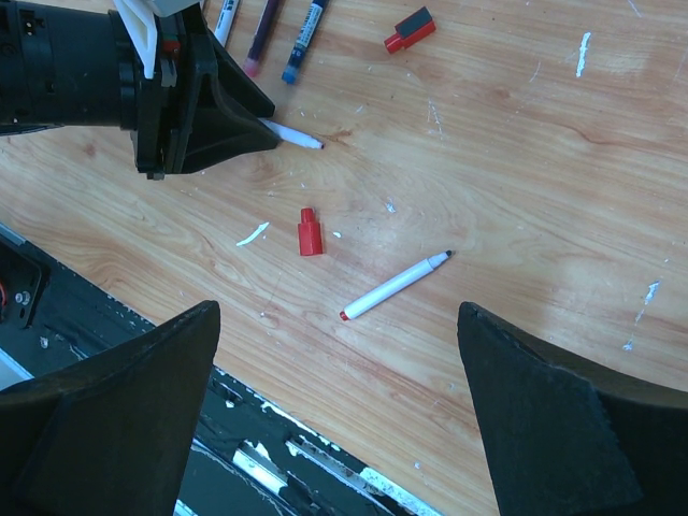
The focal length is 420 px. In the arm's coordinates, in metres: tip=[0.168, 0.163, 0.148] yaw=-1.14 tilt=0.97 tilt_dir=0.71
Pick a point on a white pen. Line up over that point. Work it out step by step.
White pen: pixel (424, 268)
Spot straight below the gripper: (409, 295)
Error right in the picture ≈ 0.011 m
Error up in the picture ≈ 0.018 m
Picture right, in the arm's axes = (cos(yaw), sin(yaw)) = (cos(-1.14), sin(-1.14)) = (0.418, -0.909)
Picture up, in the arm's axes = (-sin(yaw), cos(yaw)) = (0.909, 0.418)
Move = error right × picture right + error up × picture up = 0.011 × (0.418, -0.909) + 0.018 × (0.909, 0.418) = (0.021, -0.002) m
Goal = tip + move = (0.168, 0.163) + (0.021, -0.002) = (0.189, 0.161) m
Length of the move = √(0.021² + (-0.002)²) = 0.021 m
Lined up already (within 0.02 m)? 0.021 ≥ 0.02, so no
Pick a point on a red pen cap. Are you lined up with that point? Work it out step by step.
Red pen cap: pixel (419, 24)
Spot straight below the gripper: (409, 295)
Error right in the picture ≈ 0.013 m
Error up in the picture ≈ 0.176 m
Picture right, in the arm's axes = (cos(yaw), sin(yaw)) = (cos(-1.14), sin(-1.14)) = (0.418, -0.909)
Picture up, in the arm's axes = (-sin(yaw), cos(yaw)) = (0.909, 0.418)
Move = error right × picture right + error up × picture up = 0.013 × (0.418, -0.909) + 0.176 × (0.909, 0.418) = (0.165, 0.062) m
Goal = tip + move = (0.168, 0.163) + (0.165, 0.062) = (0.333, 0.225) m
Length of the move = √(0.165² + 0.062²) = 0.176 m
Lined up (within 0.02 m)? 0.176 ≥ 0.02, so no
